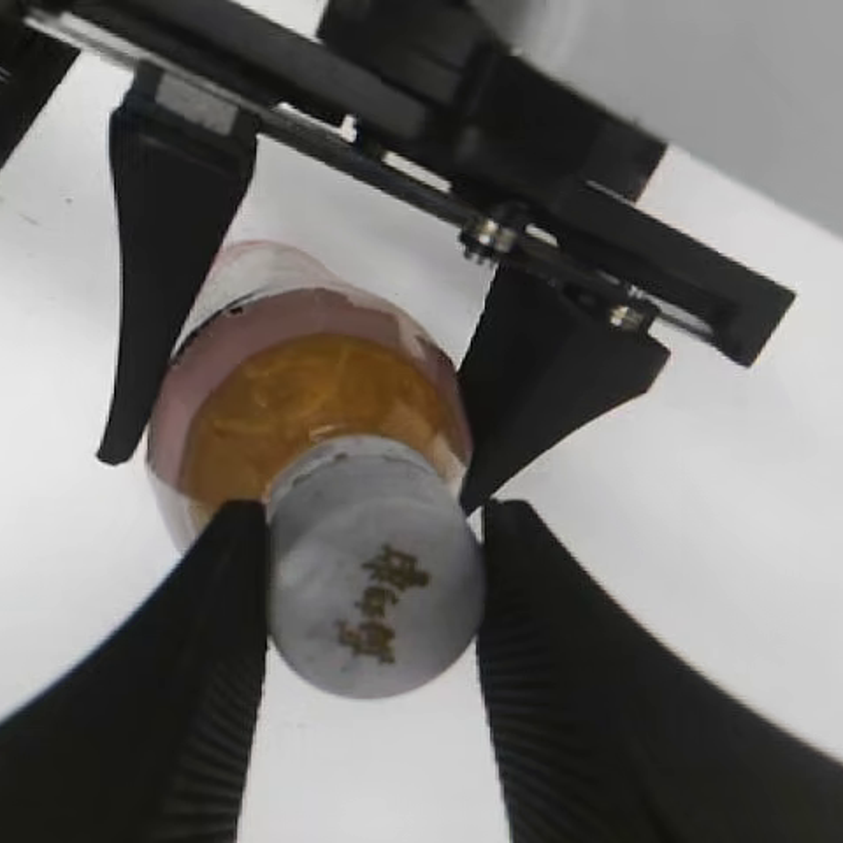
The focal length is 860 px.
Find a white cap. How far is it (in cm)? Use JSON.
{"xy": [378, 583], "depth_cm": 10.9}
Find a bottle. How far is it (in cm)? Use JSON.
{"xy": [308, 403], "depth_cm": 14.4}
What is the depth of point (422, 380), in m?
0.15
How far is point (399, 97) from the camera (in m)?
0.14
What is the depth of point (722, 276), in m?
0.18
